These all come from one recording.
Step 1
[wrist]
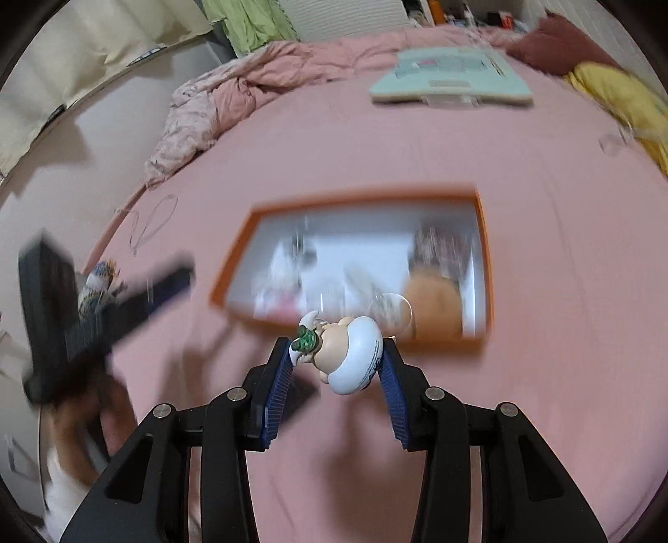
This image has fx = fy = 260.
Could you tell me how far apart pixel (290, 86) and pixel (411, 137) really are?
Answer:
0.820 meters
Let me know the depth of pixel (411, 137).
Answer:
0.368 meters
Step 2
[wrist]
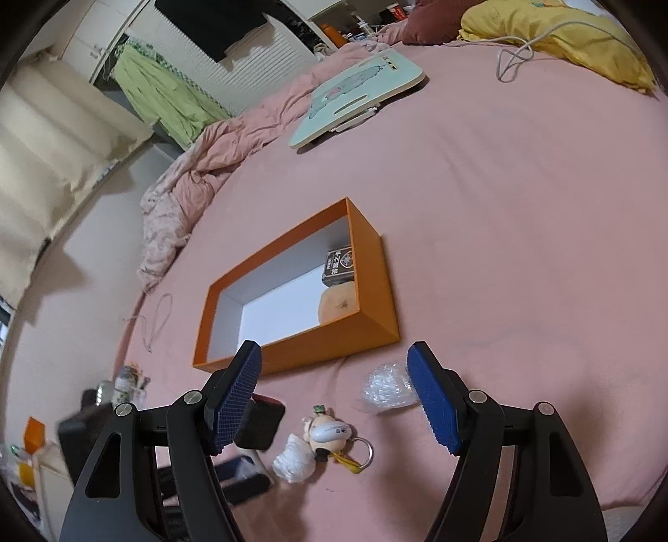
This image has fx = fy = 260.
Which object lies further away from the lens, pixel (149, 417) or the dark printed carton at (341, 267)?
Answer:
the dark printed carton at (341, 267)
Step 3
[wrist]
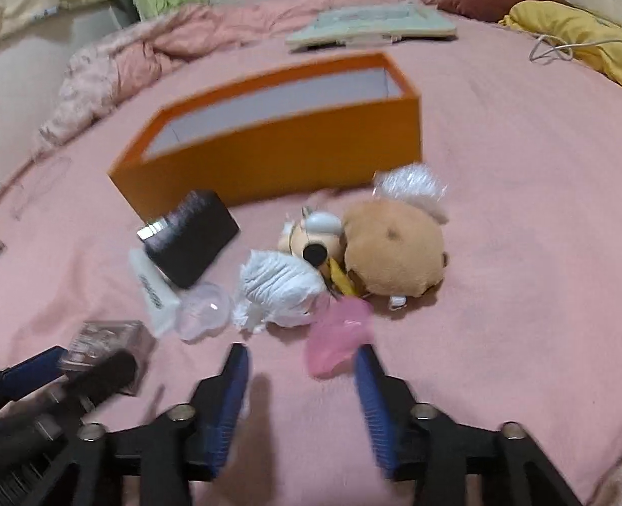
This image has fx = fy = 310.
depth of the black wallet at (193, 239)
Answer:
0.184 meters
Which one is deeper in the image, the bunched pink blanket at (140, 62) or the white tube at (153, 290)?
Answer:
the bunched pink blanket
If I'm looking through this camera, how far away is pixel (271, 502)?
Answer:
0.094 meters
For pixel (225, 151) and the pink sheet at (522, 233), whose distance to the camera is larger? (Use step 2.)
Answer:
pixel (225, 151)
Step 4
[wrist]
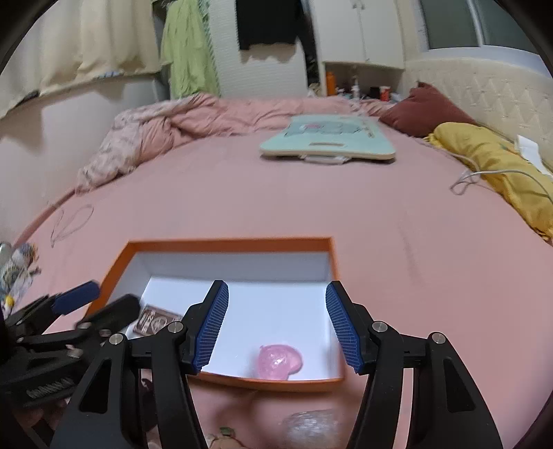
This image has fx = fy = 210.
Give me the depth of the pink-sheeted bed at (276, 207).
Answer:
0.366 meters
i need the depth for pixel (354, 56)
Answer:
1.026 meters
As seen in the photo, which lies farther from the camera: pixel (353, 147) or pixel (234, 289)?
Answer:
pixel (353, 147)
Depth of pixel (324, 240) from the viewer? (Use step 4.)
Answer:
0.192 meters
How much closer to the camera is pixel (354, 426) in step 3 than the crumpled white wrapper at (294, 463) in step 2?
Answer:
0.049 meters
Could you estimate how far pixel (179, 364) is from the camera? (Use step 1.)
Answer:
0.284 meters
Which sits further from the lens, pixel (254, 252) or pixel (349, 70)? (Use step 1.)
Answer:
pixel (349, 70)
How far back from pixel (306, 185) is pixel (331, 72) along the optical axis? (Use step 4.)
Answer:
0.790 meters
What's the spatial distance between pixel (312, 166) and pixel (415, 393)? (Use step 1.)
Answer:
0.416 meters
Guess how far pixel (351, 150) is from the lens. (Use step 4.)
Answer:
0.490 meters
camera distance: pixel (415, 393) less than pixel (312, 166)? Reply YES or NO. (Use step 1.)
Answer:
YES
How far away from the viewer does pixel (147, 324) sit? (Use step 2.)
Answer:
0.755 meters
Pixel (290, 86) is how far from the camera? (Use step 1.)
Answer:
0.855 meters
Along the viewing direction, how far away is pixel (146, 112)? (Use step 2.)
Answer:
1.015 meters
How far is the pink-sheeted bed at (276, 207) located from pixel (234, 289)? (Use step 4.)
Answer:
0.178 meters
